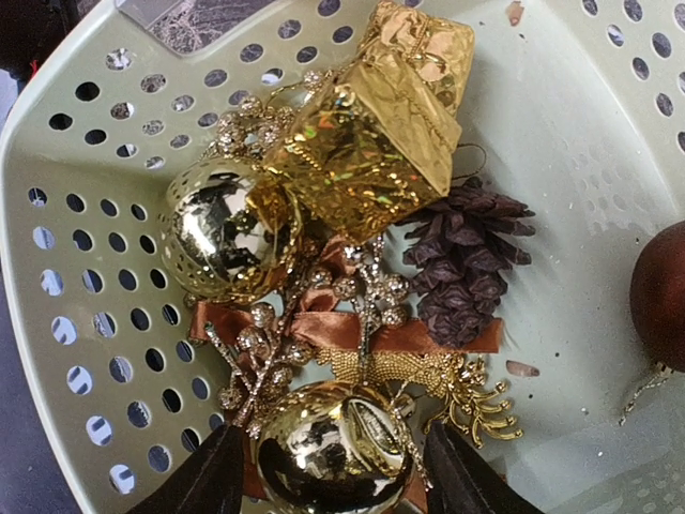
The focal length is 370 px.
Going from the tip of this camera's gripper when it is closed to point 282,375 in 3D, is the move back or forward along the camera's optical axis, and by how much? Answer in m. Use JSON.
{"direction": "forward", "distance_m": 0.030}

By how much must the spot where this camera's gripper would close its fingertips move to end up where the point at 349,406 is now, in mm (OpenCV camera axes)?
(4, -12, 1)

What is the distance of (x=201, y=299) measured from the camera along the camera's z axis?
12.3cm

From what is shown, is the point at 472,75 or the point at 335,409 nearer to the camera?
the point at 335,409

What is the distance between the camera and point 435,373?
115 mm

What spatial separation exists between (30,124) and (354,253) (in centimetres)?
11.3

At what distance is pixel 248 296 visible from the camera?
0.11 meters

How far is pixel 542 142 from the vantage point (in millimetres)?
111

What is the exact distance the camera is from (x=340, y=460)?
0.282 feet

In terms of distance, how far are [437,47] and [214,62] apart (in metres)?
0.07

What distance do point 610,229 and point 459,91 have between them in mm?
72

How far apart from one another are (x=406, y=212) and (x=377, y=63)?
0.116ft

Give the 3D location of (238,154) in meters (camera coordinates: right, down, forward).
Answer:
(-0.031, -0.034, 0.115)

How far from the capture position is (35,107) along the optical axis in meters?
0.08

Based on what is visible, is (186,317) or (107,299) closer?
(107,299)

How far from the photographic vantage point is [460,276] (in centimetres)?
9.3

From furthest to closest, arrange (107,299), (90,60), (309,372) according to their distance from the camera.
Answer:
(309,372), (107,299), (90,60)

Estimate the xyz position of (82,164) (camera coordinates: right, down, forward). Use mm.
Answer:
(-88, -33, 106)

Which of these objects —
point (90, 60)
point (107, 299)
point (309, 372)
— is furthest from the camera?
point (309, 372)

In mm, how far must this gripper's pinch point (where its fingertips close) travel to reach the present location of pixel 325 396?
14

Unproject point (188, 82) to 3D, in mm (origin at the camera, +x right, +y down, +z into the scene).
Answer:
(-47, -56, 103)

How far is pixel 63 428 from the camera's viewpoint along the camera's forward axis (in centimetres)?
7.0

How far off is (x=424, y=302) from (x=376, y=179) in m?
0.04

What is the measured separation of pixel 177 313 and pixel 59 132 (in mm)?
77

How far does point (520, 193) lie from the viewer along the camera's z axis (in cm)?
11.3

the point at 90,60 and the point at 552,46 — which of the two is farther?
the point at 552,46

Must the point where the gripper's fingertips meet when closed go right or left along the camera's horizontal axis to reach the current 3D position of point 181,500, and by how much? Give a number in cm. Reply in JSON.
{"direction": "left", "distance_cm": 3.0}
